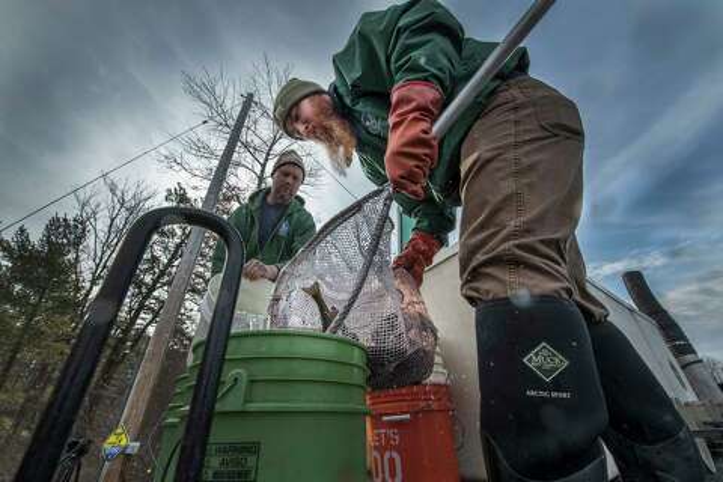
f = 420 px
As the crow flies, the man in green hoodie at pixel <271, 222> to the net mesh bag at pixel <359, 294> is 61 inches.
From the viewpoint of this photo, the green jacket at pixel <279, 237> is 97 inches away.
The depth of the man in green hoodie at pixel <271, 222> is 99 inches.
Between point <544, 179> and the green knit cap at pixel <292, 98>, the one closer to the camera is point <544, 179>.
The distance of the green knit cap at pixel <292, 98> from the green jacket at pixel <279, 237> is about 46 inches.
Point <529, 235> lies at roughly 29 inches from the camera.
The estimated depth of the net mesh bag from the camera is 43 inches.
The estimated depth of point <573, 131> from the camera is 34 inches.
